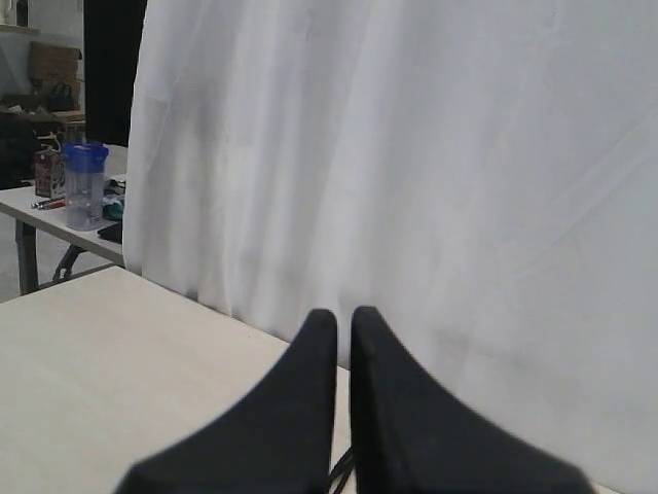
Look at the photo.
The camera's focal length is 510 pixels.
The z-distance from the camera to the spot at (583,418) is 63.2 cm.
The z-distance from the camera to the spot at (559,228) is 59.2 cm.
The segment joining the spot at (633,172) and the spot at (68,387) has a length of 71.7 cm.
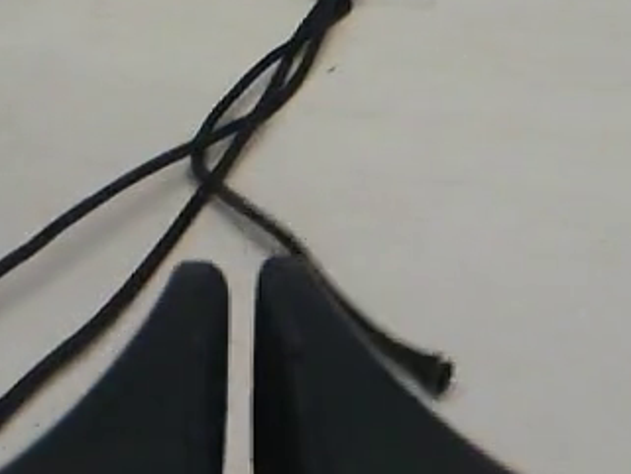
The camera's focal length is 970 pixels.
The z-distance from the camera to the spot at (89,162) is 49.6 cm.
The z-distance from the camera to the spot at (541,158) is 48.0 cm.
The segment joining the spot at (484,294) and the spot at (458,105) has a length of 14.1 cm.
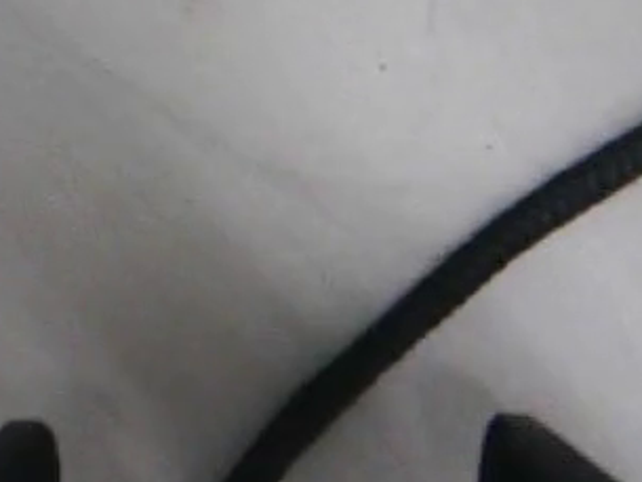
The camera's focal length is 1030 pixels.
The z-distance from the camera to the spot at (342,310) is 15.7 cm.
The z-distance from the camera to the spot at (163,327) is 15.7 cm.
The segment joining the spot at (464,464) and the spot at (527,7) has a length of 7.9 cm.
